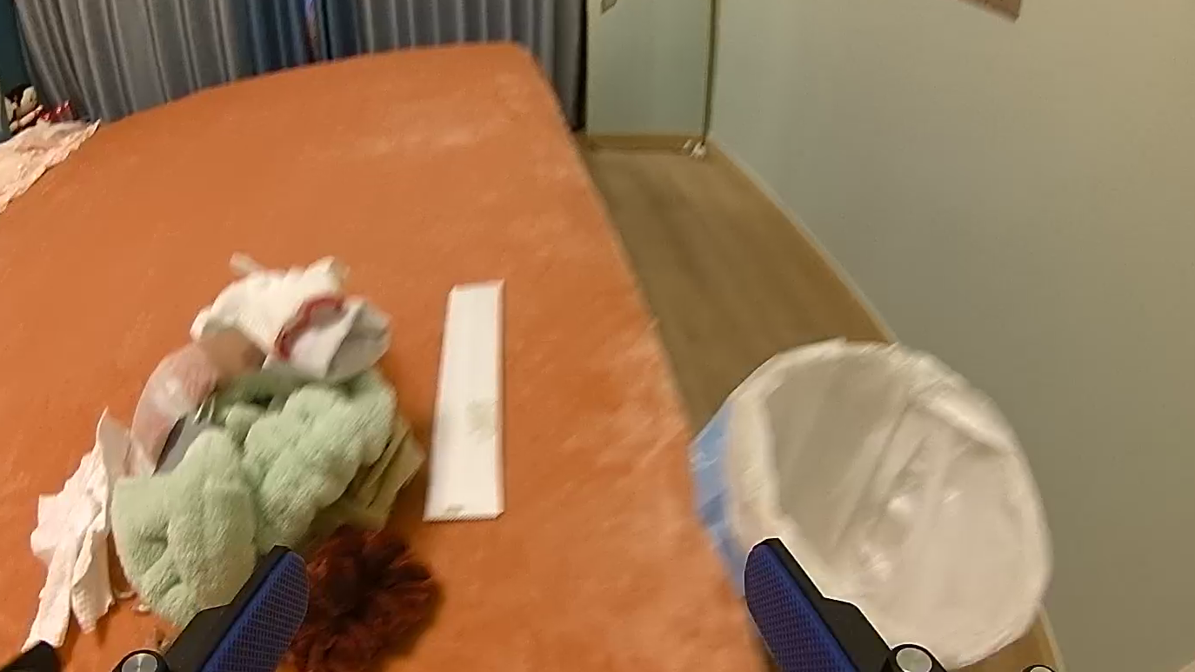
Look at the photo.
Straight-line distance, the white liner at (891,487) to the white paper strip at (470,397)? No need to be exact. Around 36 cm
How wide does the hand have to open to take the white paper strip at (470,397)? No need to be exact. Around 5 cm
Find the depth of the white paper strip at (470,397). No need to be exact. Around 37 cm
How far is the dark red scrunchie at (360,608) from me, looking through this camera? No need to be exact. Around 24 cm
